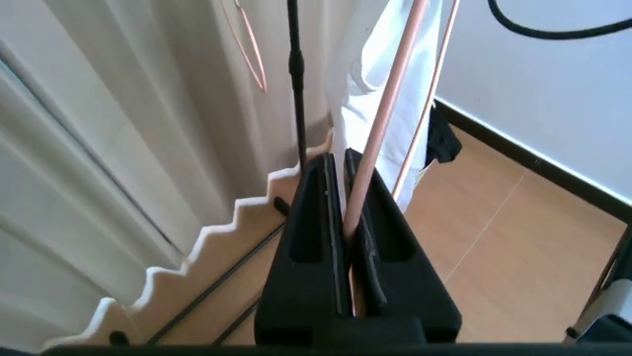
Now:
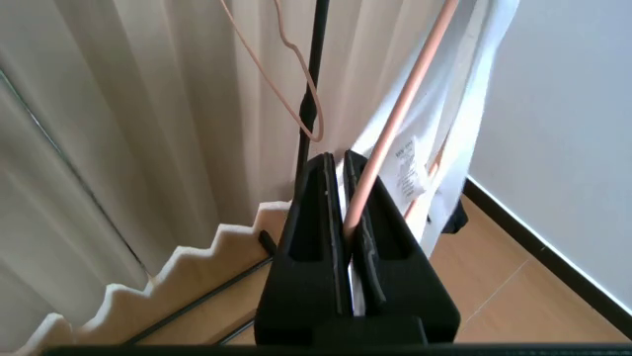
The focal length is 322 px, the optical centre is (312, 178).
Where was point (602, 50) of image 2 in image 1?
out of view
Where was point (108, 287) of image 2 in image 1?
[148, 270]
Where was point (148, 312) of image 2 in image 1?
[190, 287]
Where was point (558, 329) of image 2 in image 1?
[560, 229]
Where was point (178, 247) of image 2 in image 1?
[203, 228]
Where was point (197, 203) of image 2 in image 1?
[210, 179]
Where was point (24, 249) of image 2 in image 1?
[72, 246]
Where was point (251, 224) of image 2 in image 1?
[264, 194]
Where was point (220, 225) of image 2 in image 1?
[237, 201]
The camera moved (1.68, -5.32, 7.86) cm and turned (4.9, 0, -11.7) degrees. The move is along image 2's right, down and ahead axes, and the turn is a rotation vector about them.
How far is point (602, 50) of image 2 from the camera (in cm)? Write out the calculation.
In image 1: out of view, so can't triangulate
Depth by eye ≈ 108.5 cm
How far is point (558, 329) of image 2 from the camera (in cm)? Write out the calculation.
In image 1: (560, 229)
Lens distortion: small
Corrected for the turn = (560, 229) rotated by (-4.9, 0, 11.7) degrees = (547, 308)
Disparity in y = 308 - 329 = -21 px
Pixels from centre = 308 - 178 = 130 px
Depth = (focal length · move down - pixels from centre · move ahead) / disparity = (322 · (-5.32) - 130 · 7.86) / (-21) = (-1713.04 - 1021.8) / (-21) = -2734.84 / (-21) = 130.2 cm
